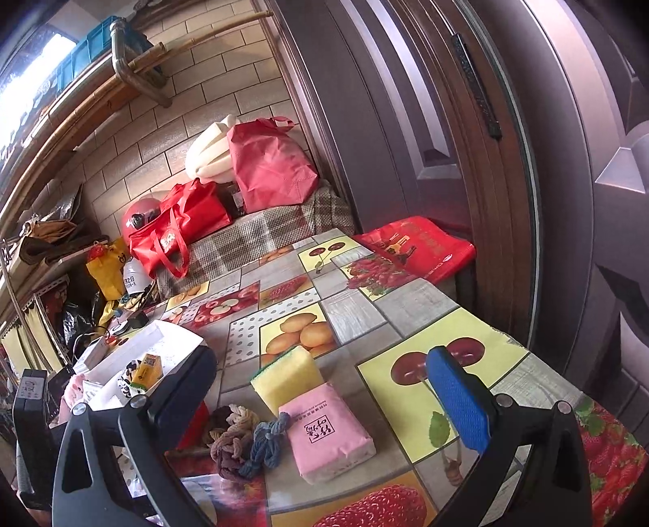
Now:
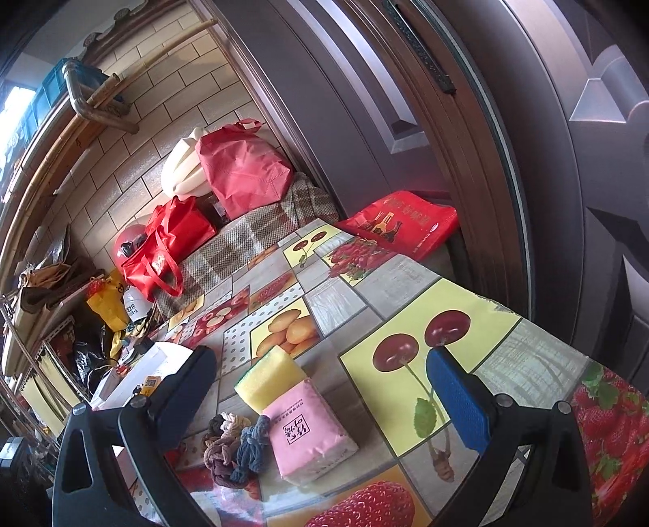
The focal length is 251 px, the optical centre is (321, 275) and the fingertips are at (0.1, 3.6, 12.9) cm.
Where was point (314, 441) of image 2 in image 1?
[339, 441]
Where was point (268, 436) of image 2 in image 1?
[286, 433]
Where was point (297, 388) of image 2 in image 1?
[319, 389]
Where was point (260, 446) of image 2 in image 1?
[279, 442]
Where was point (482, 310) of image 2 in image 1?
[496, 341]
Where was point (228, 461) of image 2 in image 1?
[237, 455]
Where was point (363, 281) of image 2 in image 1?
[383, 297]
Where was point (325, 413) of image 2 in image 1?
[350, 416]
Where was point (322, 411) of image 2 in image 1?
[347, 414]
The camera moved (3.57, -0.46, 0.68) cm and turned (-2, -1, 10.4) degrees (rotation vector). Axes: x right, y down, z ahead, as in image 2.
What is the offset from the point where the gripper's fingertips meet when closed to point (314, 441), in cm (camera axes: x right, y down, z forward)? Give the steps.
Match in image 1: (339, 441)
Lens distortion: too large to triangulate
Depth by eye ≈ 12.6 cm
Right of the camera ≈ -0.4 cm
Down from the camera ≈ 9.9 cm
Offset = (right, down, depth) - fingertips = (-0.4, 9.9, 12.6) - (0.1, 3.6, 12.9) = (-0.5, 6.3, -0.3) cm
Between the fingers? no
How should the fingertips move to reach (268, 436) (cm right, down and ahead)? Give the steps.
Match in image 1: (286, 433)
Lens distortion: too large to triangulate
Depth by eye ≈ 14.6 cm
Right of the camera ≈ -3.7 cm
Down from the camera ≈ 11.3 cm
Offset = (right, down, depth) - fingertips = (-3.7, 11.3, 14.6) - (0.1, 3.6, 12.9) = (-3.8, 7.7, 1.7) cm
Between the fingers? no
